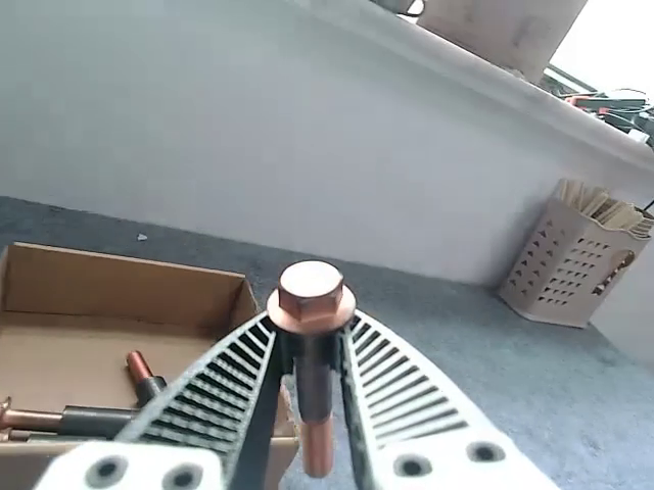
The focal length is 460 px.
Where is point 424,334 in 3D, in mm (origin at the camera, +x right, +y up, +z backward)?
(103, -93, -486)

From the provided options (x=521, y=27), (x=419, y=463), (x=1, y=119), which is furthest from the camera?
(x=521, y=27)

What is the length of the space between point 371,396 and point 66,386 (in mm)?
236

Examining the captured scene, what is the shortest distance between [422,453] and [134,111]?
408 millimetres

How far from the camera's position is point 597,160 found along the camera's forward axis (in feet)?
2.037

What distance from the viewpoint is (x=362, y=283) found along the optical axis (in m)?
0.534

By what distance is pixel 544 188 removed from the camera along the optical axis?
61.6 centimetres

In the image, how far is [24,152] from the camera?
15.49 inches

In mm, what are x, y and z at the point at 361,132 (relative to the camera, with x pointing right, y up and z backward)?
(37, 120, -486)

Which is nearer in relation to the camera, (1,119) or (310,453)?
(310,453)

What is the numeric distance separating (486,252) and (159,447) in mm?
621

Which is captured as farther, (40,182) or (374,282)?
(374,282)

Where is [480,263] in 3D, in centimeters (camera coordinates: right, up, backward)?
(21.8, -2.5, -65.2)

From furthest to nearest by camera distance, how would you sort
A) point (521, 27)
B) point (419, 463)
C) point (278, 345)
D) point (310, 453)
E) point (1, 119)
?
1. point (521, 27)
2. point (1, 119)
3. point (310, 453)
4. point (278, 345)
5. point (419, 463)

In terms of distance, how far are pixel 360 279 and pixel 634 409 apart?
342 millimetres

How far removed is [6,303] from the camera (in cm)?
28.5

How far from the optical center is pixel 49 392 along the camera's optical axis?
10.02 inches

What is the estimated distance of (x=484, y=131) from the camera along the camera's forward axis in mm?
537

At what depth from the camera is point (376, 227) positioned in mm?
558

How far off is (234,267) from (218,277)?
12.5 cm

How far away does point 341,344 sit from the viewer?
11.3 centimetres

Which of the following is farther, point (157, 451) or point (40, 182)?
point (40, 182)

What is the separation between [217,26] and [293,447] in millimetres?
338
